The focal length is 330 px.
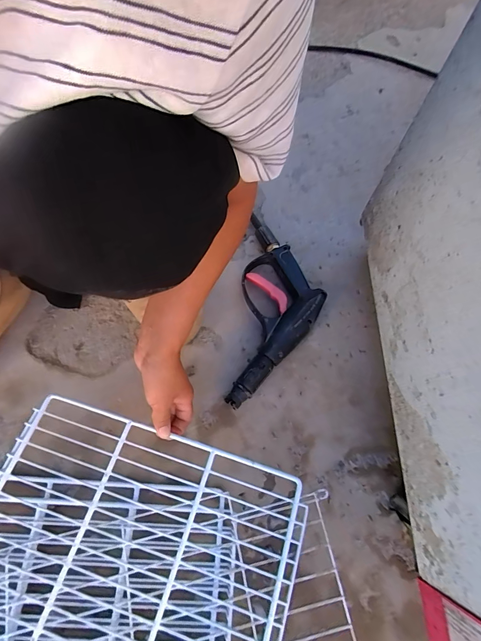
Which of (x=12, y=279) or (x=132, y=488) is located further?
(x=12, y=279)

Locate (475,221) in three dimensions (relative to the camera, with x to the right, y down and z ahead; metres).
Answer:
(0.207, -0.087, 0.288)

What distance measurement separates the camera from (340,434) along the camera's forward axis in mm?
490

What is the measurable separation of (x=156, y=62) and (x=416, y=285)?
353 mm

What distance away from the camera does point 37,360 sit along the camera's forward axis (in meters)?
0.51

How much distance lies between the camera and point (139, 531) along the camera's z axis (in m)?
0.42

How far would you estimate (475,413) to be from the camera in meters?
0.29

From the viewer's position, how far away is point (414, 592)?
1.371ft

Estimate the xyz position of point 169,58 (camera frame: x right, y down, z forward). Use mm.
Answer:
(-29, -109, 137)

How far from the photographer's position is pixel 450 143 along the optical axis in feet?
1.05

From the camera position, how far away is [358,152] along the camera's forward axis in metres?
0.70

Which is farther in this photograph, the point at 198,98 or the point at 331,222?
the point at 331,222

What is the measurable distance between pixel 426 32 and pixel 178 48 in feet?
3.57

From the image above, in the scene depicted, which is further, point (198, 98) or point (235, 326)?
point (235, 326)

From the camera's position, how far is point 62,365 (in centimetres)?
51.5

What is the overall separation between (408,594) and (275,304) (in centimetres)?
43.3

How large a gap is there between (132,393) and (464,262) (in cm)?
45.6

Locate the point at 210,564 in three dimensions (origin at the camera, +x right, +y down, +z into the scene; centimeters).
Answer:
(-3.9, 31.0, 41.5)

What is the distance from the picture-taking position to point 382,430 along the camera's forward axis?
495mm

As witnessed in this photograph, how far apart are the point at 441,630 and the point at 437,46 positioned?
3.774 ft

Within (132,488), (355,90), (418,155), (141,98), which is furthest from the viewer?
(355,90)

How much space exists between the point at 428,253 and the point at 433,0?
3.425 feet

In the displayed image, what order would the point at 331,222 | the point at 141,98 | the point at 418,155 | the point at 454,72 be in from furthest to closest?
the point at 331,222
the point at 418,155
the point at 454,72
the point at 141,98
